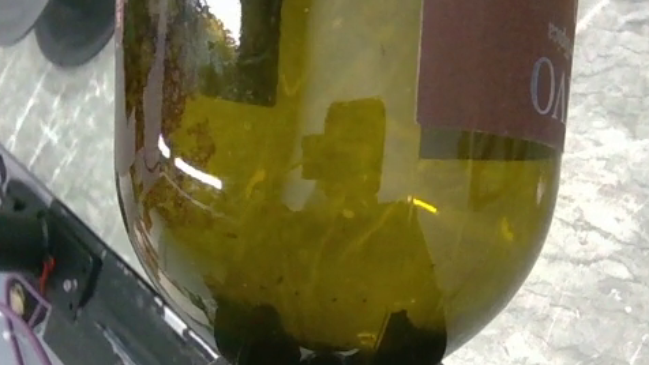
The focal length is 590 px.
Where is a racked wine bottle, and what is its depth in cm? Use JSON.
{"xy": [342, 71], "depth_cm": 6.9}
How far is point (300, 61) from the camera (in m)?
0.069
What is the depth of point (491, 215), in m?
0.078
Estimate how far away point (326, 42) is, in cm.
6.8
